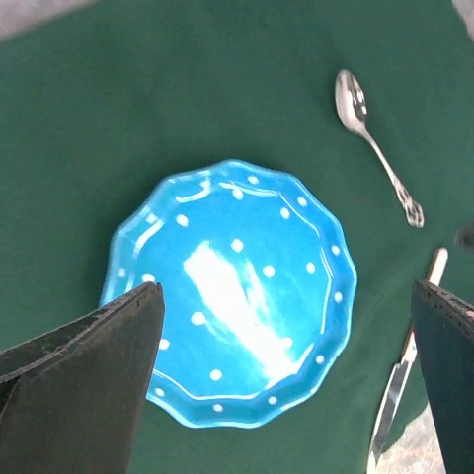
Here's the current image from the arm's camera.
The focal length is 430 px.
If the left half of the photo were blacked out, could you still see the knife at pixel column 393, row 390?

Yes

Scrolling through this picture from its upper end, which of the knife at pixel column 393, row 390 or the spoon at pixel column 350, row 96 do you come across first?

The spoon

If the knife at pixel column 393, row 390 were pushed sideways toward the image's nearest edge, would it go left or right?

Right

